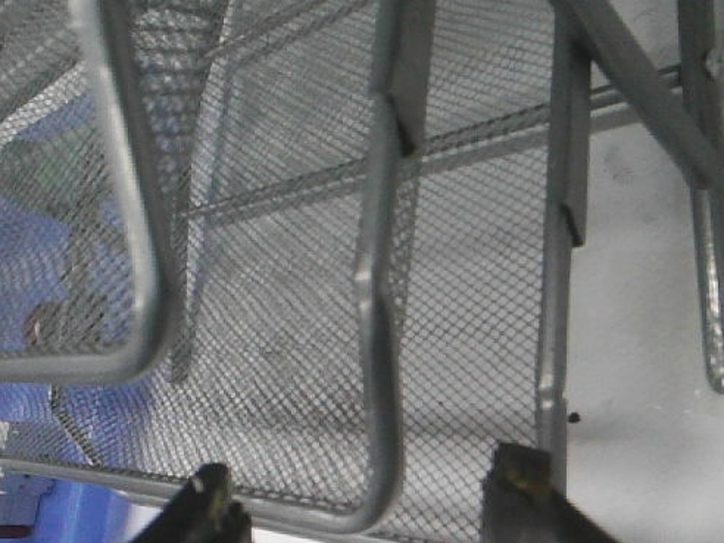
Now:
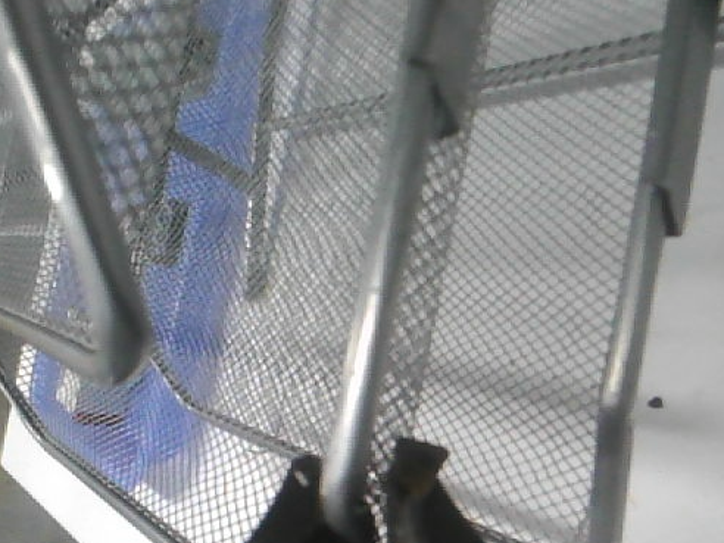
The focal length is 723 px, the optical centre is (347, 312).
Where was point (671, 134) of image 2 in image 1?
[568, 165]
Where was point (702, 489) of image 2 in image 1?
[621, 484]
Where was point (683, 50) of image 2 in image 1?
[569, 101]
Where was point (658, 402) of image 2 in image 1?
[576, 417]
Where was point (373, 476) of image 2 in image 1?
moved
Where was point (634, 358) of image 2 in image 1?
[559, 348]
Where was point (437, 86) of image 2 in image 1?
[396, 111]
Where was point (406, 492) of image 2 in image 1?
on the gripper
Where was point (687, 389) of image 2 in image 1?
[598, 399]
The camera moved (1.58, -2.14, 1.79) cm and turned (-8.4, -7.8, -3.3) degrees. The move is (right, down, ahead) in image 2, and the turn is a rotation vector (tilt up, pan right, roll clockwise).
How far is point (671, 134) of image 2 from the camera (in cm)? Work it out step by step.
In image 1: (568, 165)
Lens distortion: small
With the camera's turn undone = (568, 165) rotated by (8.4, 7.8, 3.3) degrees = (706, 56)
Parallax in y = 56 - 134 = -78 px
Pixels from centre = 56 - 312 = -256 px
Depth = (focal length * move down - pixels from centre * move ahead) / parallax = (723 * (-2.14) - (-256) * 1.79) / (-78) = (-1547.22 - (-458.24)) / (-78) = -1088.98 / (-78) = 14.0 cm
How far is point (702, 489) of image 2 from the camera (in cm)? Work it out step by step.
In image 1: (621, 484)
Lens distortion: small
With the camera's turn undone = (621, 484) rotated by (8.4, 7.8, 3.3) degrees = (723, 401)
Parallax in y = 401 - 489 = -88 px
Pixels from centre = 401 - 312 = 89 px
Depth = (focal length * move down - pixels from centre * move ahead) / parallax = (723 * (-2.14) - 89 * 1.79) / (-88) = (-1547.22 - 159.31) / (-88) = -1706.53 / (-88) = 19.4 cm
